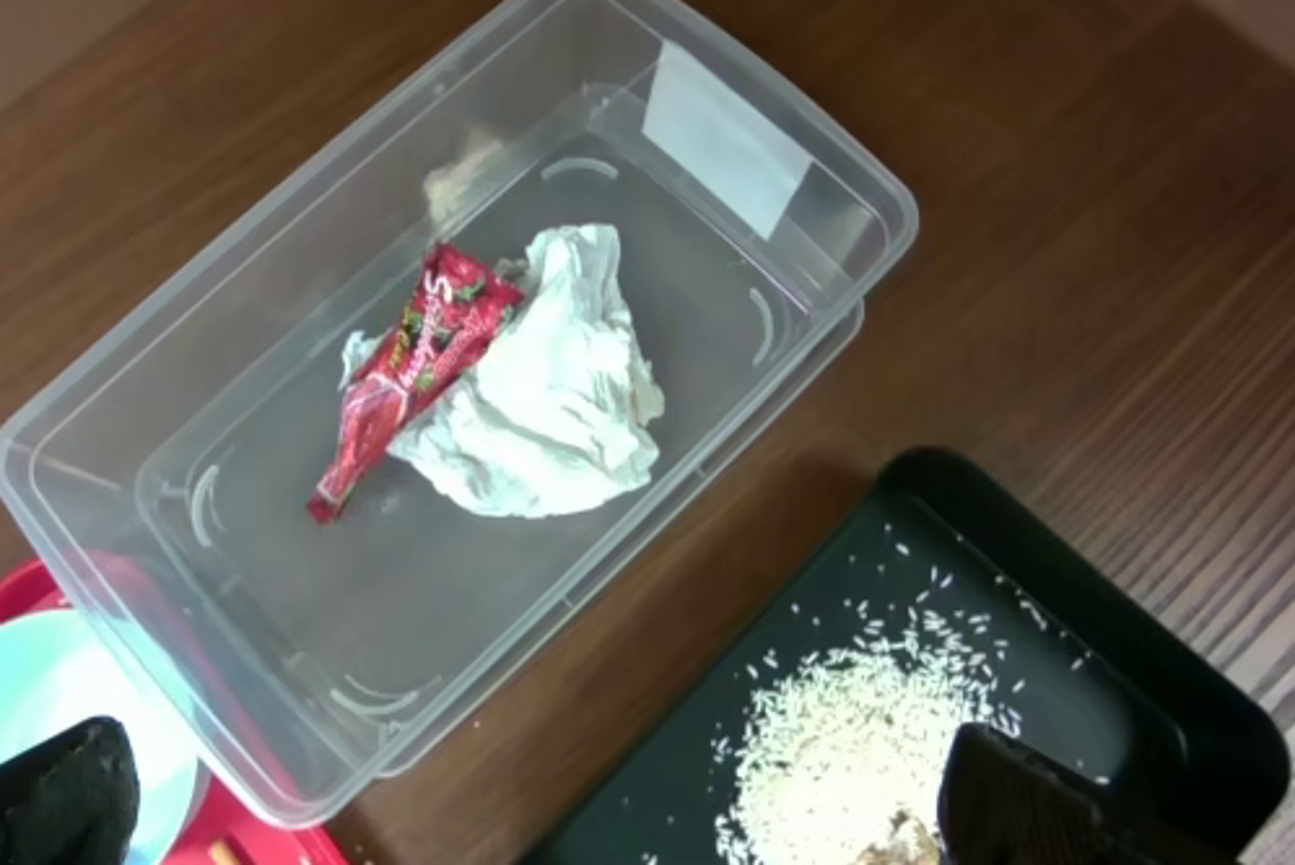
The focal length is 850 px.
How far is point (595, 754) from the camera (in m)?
0.37
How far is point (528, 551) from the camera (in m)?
0.39
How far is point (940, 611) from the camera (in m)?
0.37
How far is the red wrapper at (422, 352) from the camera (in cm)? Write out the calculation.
Physical span ≈ 13.6 cm
Edges: (312, 510), (483, 265)
Span in the image = √((483 - 312)² + (510 - 265)²) = 299 px
Distance = focal length · physical span / span in the image = 850 · 13.6 / 299 = 38.7 cm
